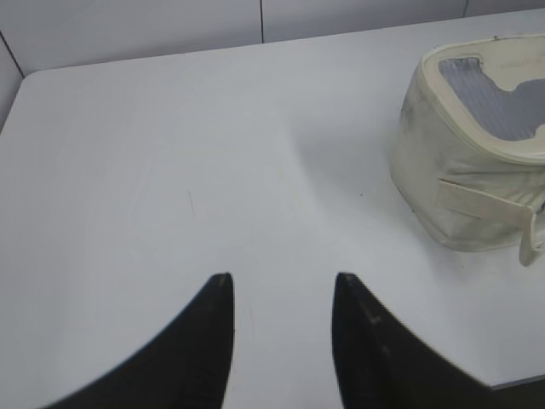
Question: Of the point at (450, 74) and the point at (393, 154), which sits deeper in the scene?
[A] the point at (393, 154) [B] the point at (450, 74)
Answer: A

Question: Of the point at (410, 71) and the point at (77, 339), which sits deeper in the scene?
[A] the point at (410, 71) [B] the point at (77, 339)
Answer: A

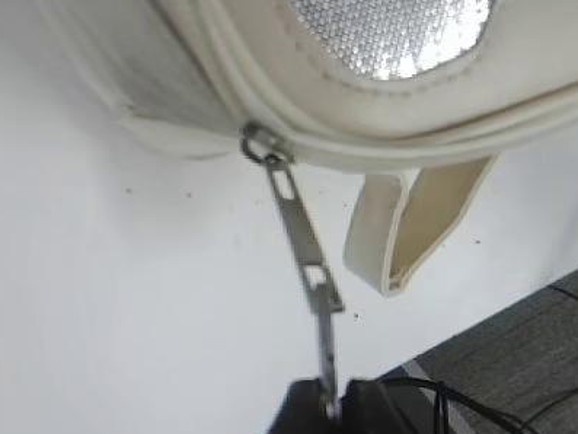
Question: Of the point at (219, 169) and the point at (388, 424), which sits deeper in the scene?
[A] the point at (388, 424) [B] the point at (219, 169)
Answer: B

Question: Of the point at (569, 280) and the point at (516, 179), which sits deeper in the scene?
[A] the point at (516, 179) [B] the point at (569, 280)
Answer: B

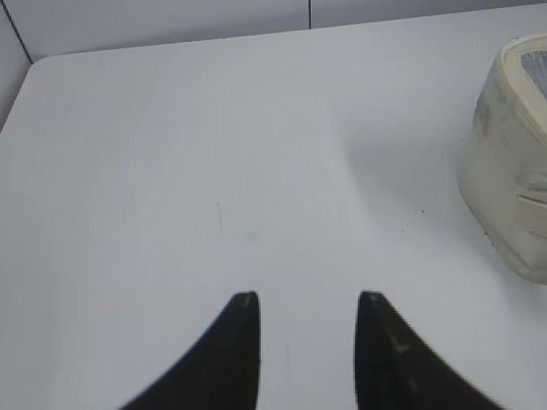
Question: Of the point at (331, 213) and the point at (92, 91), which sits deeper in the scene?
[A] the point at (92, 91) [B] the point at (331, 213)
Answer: A

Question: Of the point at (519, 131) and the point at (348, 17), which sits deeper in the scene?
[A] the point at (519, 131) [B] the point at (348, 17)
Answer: B

